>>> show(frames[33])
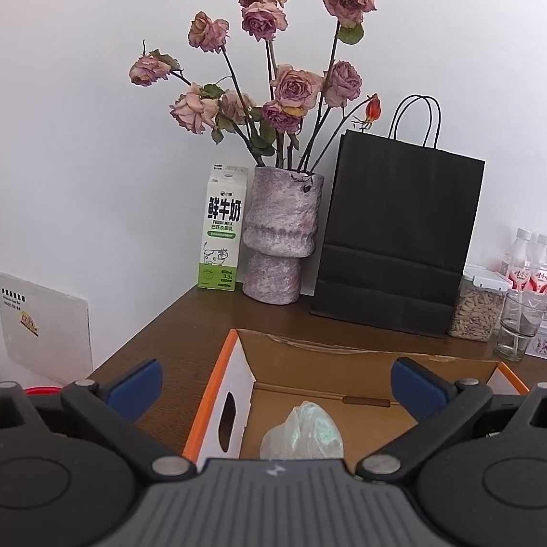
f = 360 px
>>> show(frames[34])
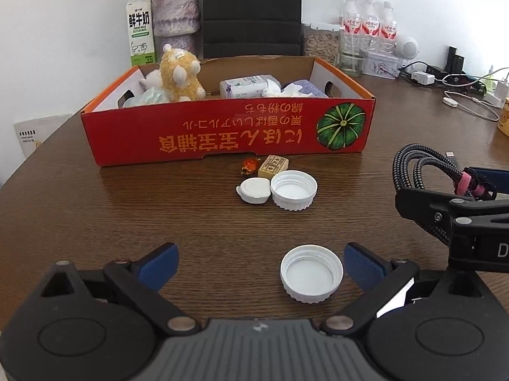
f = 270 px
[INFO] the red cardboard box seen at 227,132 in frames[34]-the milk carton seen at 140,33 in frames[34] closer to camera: The red cardboard box
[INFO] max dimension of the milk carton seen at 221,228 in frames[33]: 23.3 centimetres
